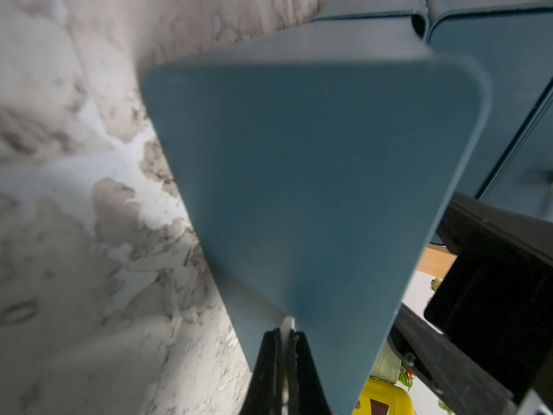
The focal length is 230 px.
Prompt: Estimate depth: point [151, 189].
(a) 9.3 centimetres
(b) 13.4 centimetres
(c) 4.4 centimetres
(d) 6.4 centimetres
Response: (d)

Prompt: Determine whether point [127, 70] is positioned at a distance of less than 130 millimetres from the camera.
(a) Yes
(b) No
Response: (a)

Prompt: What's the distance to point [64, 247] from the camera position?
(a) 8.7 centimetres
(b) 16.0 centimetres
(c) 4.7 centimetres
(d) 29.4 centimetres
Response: (c)

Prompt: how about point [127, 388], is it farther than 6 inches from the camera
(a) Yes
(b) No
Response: (b)

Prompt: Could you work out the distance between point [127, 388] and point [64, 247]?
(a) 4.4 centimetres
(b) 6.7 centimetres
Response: (a)

